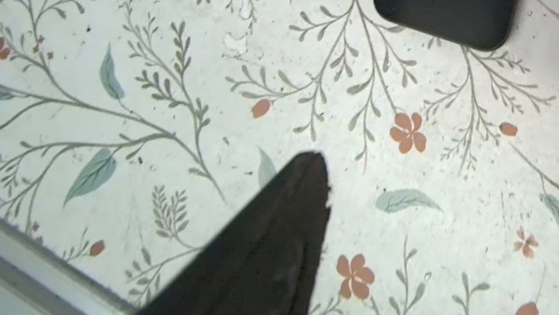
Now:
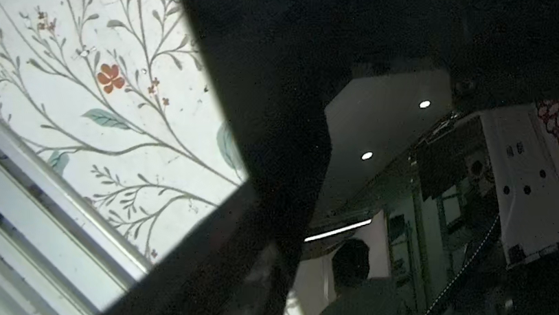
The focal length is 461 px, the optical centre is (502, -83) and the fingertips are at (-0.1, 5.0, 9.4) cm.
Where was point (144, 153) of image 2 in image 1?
[27, 116]
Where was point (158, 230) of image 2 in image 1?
[41, 197]
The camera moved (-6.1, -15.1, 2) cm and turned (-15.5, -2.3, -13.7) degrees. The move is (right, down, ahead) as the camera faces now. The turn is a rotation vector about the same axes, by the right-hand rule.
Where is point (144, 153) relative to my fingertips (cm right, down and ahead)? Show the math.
Match in image 1: (27, 116)
Lens distortion: small
Without the rotation = (27, 116) rotated by (15.5, 2.3, 13.7) degrees = (66, -126)
Disparity in y = -126 - 153 = -279 px
Pixels from centre = -126 - (-83) = -43 px
Depth = (focal length * move down - pixels from centre * move ahead) / disparity = (461 * (-15.1) - (-43) * 2) / (-279) = (-6961.1 - (-86)) / (-279) = -6875.1 / (-279) = 24.6 cm
Right of the camera ≈ -19.2 cm
Down from the camera ≈ 11.8 cm
From the fingertips = (right, down, depth) - fingertips = (-19.2, 11.8, 24.6) - (-0.1, 5.0, 9.4) = (-19.1, 6.8, 15.2) cm
Would the fingertips close on that exact spot? no
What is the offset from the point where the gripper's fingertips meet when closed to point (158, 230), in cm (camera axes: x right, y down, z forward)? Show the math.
Match in image 1: (41, 197)
Lens distortion: small
Without the rotation = (41, 197) rotated by (15.5, 2.3, 13.7) degrees = (80, -55)
Disparity in y = -55 - 230 = -285 px
Pixels from centre = -55 - (-83) = 28 px
Depth = (focal length * move down - pixels from centre * move ahead) / disparity = (461 * (-15.1) - 28 * 2) / (-285) = (-6961.1 - 56) / (-285) = -7017.1 / (-285) = 24.6 cm
Right of the camera ≈ -18.4 cm
Down from the camera ≈ 15.7 cm
From the fingertips = (right, down, depth) - fingertips = (-18.4, 15.7, 24.6) - (-0.1, 5.0, 9.4) = (-18.3, 10.7, 15.2) cm
Would the fingertips close on that exact spot? no
